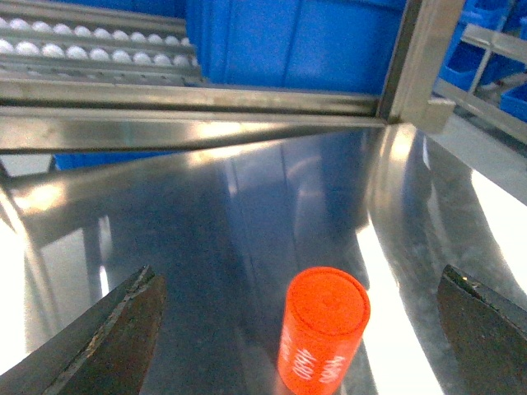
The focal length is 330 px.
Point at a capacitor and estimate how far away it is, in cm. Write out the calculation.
Pixel: (322, 334)
Opposite edges: (281, 326), (361, 337)
Span in the image = √((361 - 281)² + (337 - 326)²) = 81 px
Physical span ≈ 4.7 cm
Distance = focal length · physical span / span in the image = 330 · 4.7 / 81 = 19.1 cm
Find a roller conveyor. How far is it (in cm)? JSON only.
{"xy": [83, 53], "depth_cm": 62.4}
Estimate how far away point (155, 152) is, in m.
0.478
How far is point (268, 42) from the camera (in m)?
0.518
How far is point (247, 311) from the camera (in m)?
0.278
